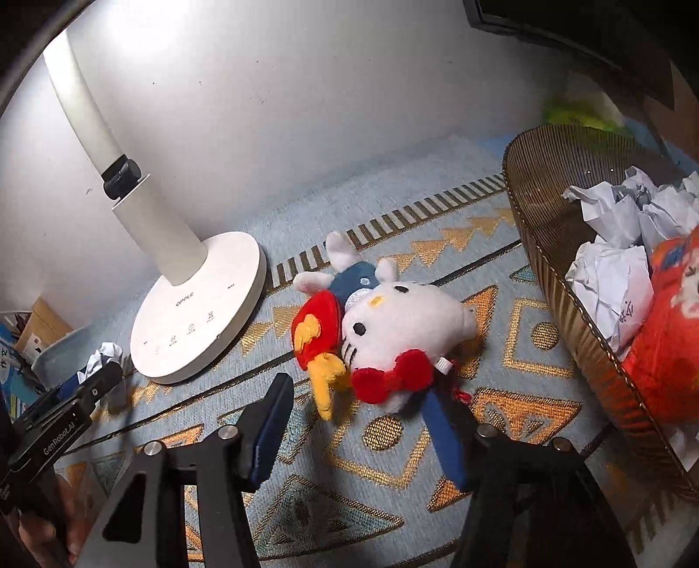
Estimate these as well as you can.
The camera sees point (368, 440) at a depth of 11.5 cm.
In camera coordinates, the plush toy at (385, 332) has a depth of 10.3 cm.
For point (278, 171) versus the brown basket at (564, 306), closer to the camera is the brown basket at (564, 306).
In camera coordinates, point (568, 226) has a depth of 13.5 cm.
